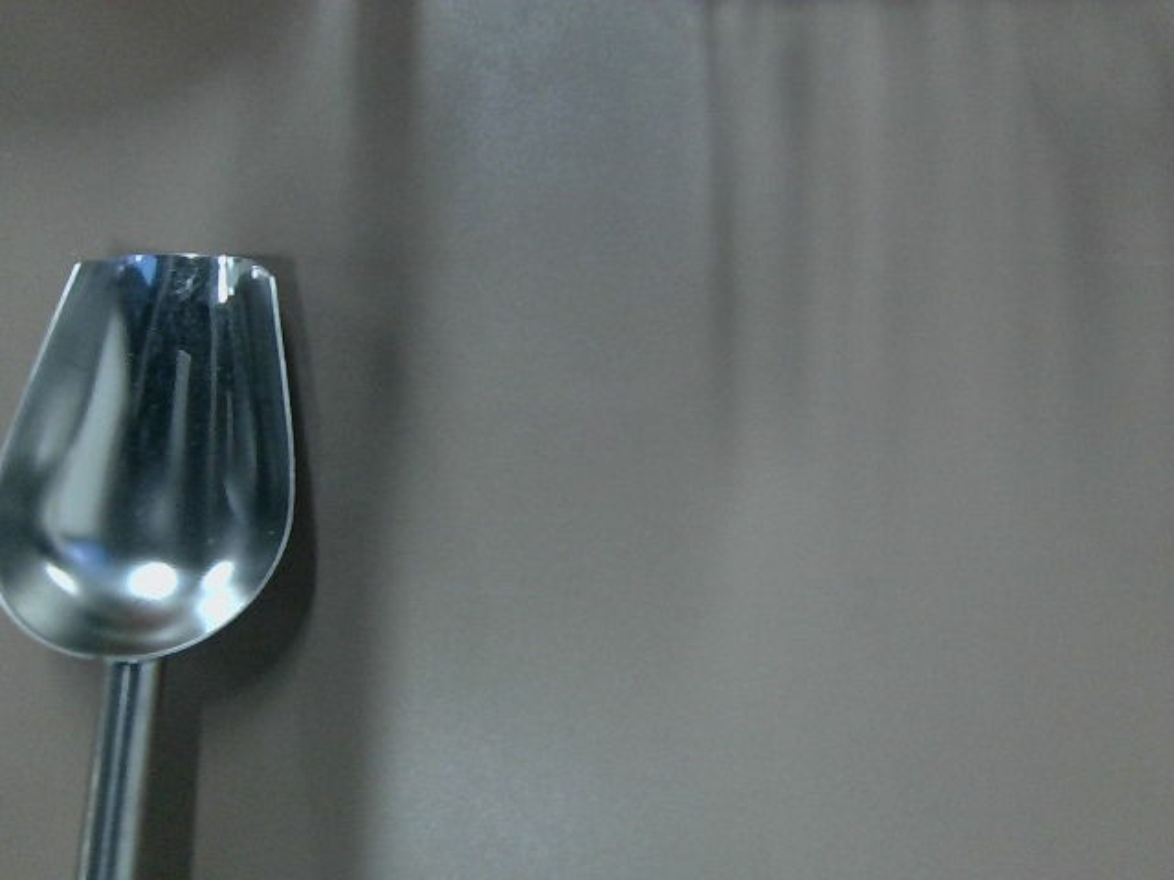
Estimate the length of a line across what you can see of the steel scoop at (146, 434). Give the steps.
True size ≈ 17.1 cm
Endpoints: (146, 255), (146, 754)
Size in pixels = 754 − 255 = 499 px
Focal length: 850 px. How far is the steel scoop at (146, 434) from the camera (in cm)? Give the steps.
Distance = focal length × true size ÷ size in pixels = 850 × 17.1 ÷ 499 = 29.1 cm
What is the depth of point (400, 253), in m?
0.33
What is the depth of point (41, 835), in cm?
30.6
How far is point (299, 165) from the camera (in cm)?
32.7
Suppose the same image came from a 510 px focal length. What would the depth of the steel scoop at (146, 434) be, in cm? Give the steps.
Distance = focal length × true size ÷ size in pixels = 510 × 17.1 ÷ 499 = 17.5 cm
